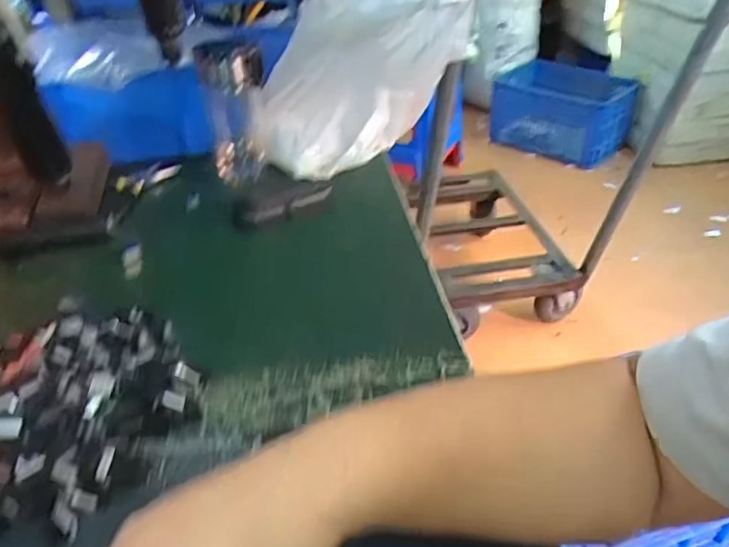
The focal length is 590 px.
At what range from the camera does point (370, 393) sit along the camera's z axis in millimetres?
432

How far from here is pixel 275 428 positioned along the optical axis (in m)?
0.407

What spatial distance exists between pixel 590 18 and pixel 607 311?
1.250 meters

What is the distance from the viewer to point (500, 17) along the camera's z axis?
2.380 metres

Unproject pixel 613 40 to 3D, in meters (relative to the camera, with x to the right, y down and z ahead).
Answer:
(1.043, -0.977, 2.483)

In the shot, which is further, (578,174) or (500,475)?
(578,174)

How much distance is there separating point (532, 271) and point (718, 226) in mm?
935

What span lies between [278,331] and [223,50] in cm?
36.1

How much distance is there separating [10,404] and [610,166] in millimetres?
2288

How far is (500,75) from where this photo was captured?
99.46 inches

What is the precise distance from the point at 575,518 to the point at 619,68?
2465 mm

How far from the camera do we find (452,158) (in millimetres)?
2339

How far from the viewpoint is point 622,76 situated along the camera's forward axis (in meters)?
2.367

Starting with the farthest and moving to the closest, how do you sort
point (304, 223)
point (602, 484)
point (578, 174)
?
point (578, 174), point (304, 223), point (602, 484)

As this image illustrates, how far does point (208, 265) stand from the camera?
0.701 meters

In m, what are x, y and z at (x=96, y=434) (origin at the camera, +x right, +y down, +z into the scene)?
(-0.178, 0.107, 0.389)

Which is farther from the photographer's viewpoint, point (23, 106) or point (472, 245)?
point (472, 245)

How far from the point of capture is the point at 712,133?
7.450 feet

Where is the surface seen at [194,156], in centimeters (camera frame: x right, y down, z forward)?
(-22.2, -15.2, 76.4)

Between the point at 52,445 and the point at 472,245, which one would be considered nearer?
the point at 52,445

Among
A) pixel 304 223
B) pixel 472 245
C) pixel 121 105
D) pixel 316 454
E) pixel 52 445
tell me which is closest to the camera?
pixel 316 454

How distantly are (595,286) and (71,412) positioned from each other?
65.75 inches

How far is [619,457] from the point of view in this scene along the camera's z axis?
1.022 feet
